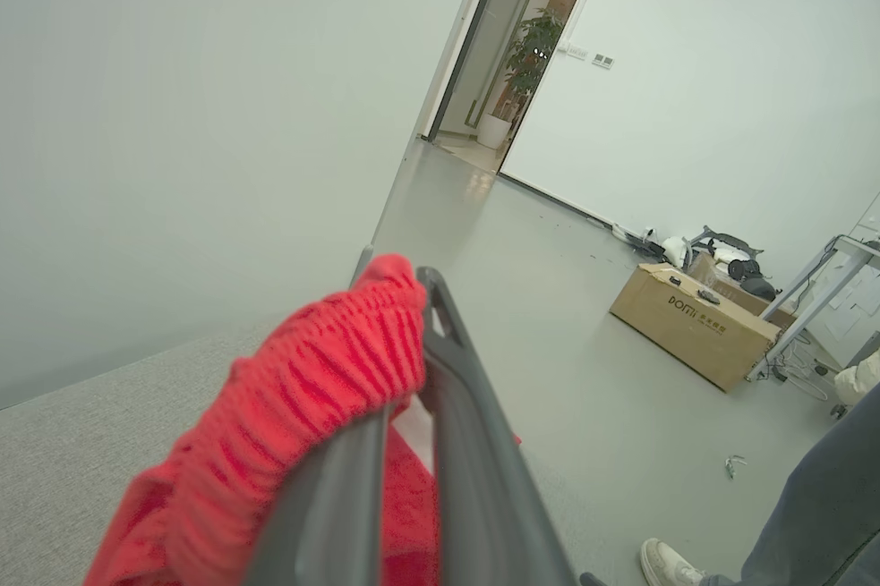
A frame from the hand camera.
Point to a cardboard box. [690, 321]
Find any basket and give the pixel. Not visible
